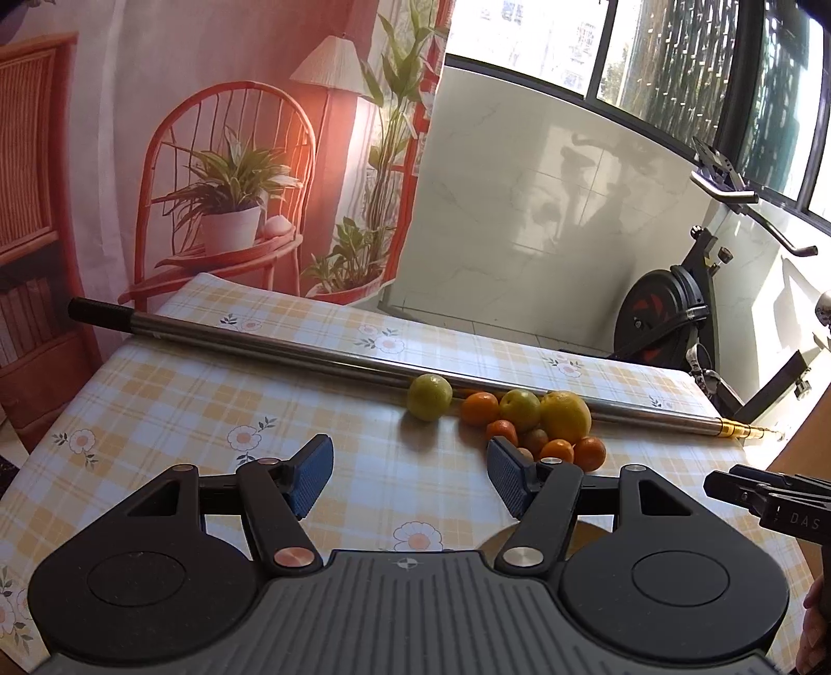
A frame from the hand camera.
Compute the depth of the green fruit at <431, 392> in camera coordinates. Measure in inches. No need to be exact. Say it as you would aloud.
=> Fifteen inches
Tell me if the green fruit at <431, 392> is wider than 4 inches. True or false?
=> False
